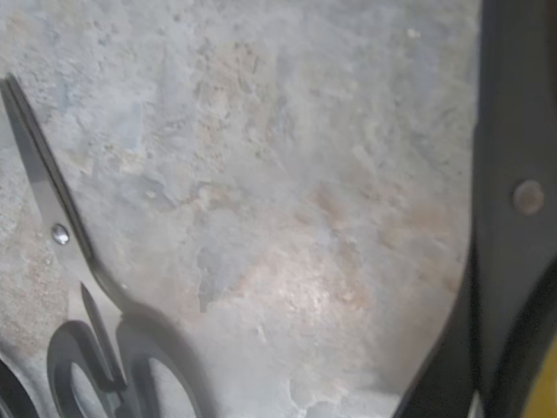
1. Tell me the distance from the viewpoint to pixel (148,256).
about 13.5 centimetres
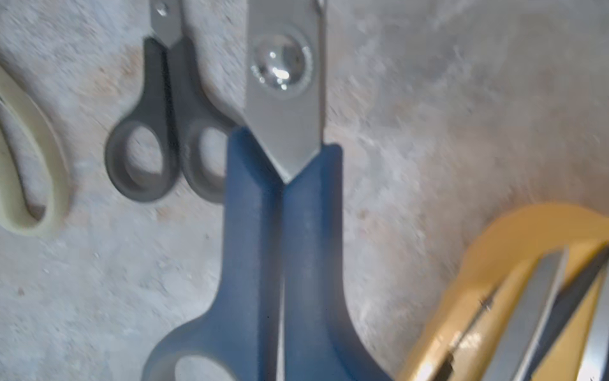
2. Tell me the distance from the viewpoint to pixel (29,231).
about 23.8 centimetres
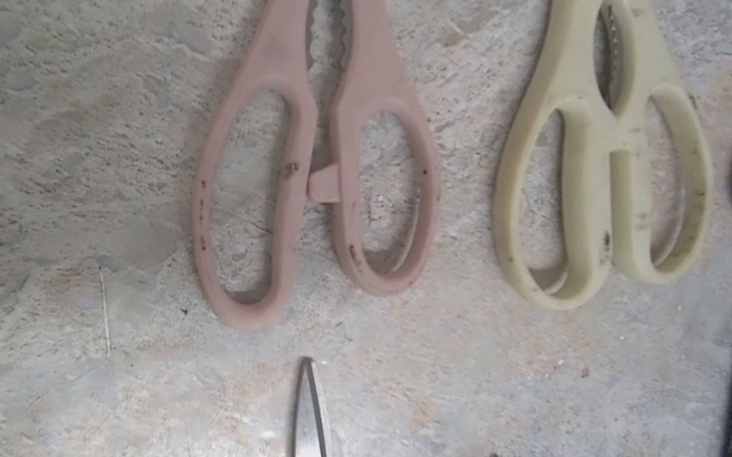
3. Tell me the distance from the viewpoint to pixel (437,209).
about 17.6 centimetres
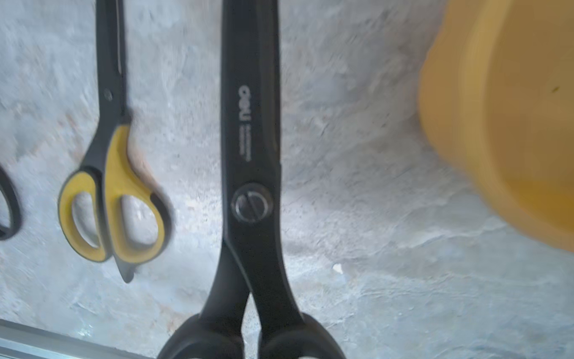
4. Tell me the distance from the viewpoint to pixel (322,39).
about 14.7 centimetres
